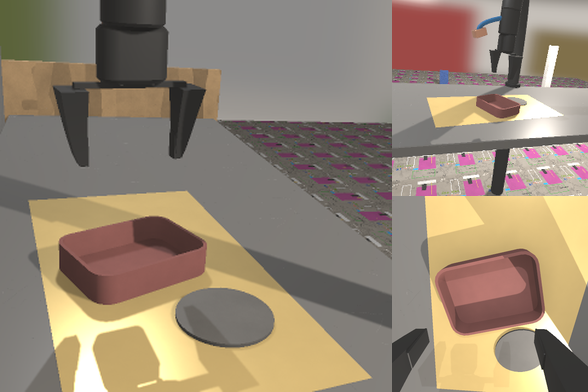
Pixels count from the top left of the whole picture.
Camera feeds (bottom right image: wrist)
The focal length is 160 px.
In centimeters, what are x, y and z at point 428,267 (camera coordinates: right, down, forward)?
(-9.8, -4.3, 26.3)

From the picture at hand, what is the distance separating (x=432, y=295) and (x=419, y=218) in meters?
0.120

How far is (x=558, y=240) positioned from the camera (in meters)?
0.237

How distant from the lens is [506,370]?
1.095 ft

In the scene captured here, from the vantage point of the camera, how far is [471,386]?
35.5 cm

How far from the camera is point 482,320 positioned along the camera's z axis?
0.290 m

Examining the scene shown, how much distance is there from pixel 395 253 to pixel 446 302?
0.358ft

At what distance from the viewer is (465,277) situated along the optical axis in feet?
0.862

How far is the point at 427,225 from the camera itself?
0.241m

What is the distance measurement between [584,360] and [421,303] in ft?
1.091

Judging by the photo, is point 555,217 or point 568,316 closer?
point 555,217

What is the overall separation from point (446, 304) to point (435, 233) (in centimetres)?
10.6

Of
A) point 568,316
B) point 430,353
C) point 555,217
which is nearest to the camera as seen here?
point 555,217

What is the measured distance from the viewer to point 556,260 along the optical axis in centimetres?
24.7

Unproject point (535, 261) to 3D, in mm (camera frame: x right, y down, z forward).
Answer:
(62, -44, 217)

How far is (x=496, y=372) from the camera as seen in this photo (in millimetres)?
337

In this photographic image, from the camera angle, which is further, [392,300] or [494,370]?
[494,370]
